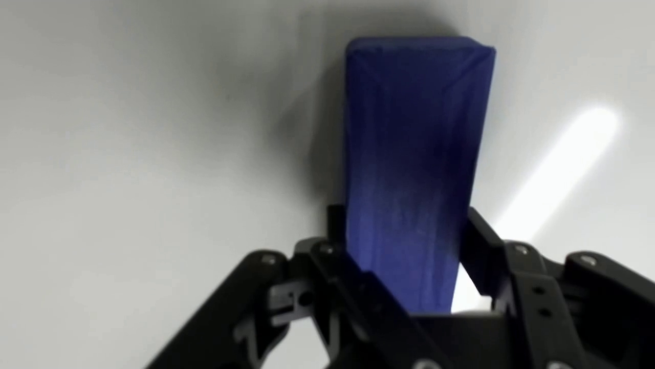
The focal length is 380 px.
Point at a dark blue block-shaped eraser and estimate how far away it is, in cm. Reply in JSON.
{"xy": [417, 78], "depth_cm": 12.8}
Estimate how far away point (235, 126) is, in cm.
17.1
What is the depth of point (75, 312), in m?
0.21
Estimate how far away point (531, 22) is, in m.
0.15
